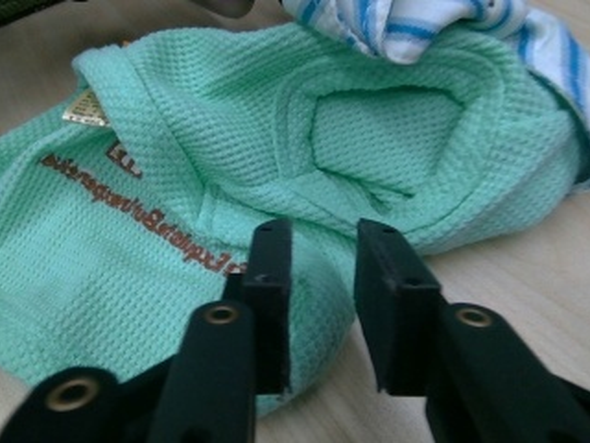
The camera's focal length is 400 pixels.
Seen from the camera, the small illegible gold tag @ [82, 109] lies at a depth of 0.13m.
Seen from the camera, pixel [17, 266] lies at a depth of 0.13m.
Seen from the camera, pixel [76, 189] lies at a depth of 0.15m.
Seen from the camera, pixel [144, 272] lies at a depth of 0.13m.
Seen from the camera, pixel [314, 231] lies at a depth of 0.13m.
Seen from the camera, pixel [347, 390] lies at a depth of 0.11m.
